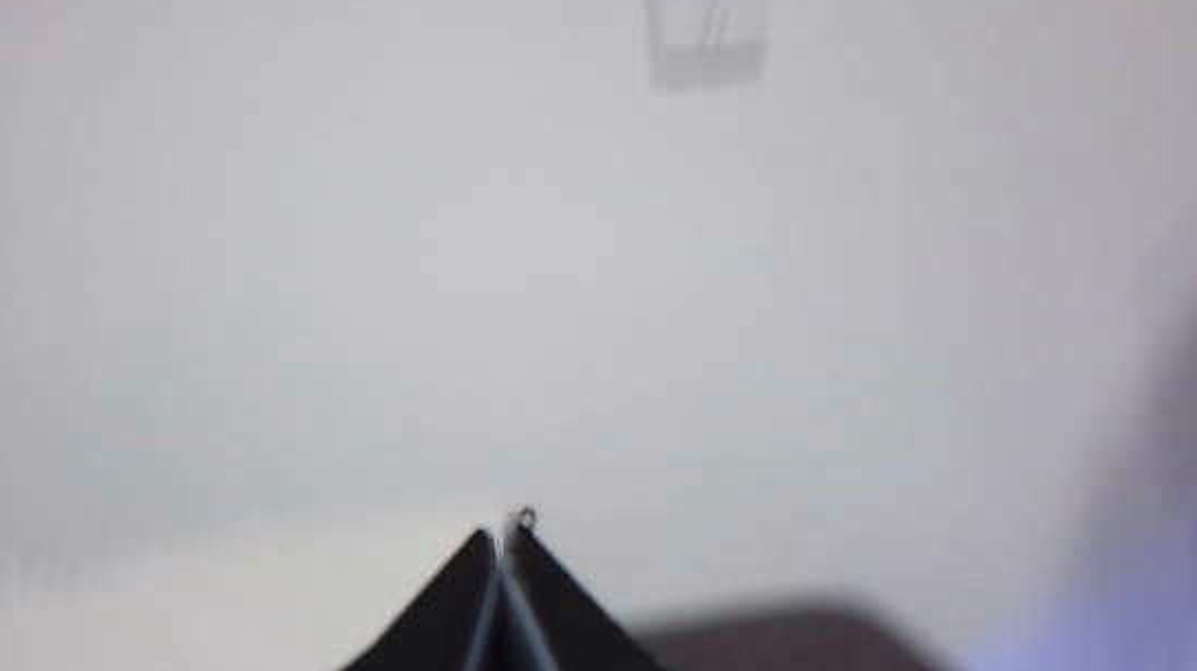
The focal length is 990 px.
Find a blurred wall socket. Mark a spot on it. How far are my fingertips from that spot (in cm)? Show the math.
Where the fingertips would meet: at (506, 550), depth ≈ 13.4 cm
Blurred wall socket: at (707, 16), depth ≈ 74.4 cm
Ahead = object depth - fingertip depth = 74.4 - 13.4 = 61.0 cm
Right of the fingertips ≈ 14.9 cm
Down from the fingertips ≈ -28.1 cm
Distance = √(ahead² + right² + down²) = √(61.0² + 14.9² + (-28.1)²) = 68.8 cm
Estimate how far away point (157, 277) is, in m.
0.704
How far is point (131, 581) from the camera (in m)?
0.508
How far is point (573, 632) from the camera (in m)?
0.100
